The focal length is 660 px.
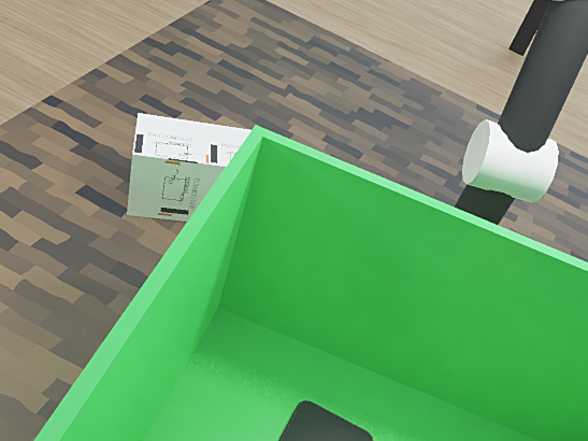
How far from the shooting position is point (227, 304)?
649 millimetres

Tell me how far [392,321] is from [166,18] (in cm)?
202.6

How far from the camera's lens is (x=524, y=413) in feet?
2.013

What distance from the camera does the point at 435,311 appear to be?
1.856 ft

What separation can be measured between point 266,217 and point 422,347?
190 mm

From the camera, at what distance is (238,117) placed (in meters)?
0.884

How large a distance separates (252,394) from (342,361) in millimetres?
99

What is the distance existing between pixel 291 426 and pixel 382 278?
0.497 ft

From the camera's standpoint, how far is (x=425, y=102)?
1.030 metres

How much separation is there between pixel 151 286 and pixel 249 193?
0.180 meters

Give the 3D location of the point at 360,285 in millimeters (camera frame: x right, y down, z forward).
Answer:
(58, 57, 575)

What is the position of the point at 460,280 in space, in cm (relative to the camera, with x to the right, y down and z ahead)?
(13.7, 4.9, 53.4)

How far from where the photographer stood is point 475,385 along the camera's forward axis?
2.002 ft

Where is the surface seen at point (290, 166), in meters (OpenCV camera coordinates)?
(-0.002, -0.042, 0.517)

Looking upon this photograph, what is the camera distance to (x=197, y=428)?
1.848 ft

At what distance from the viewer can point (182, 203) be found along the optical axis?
0.710 metres

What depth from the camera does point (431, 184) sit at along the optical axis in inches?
34.84
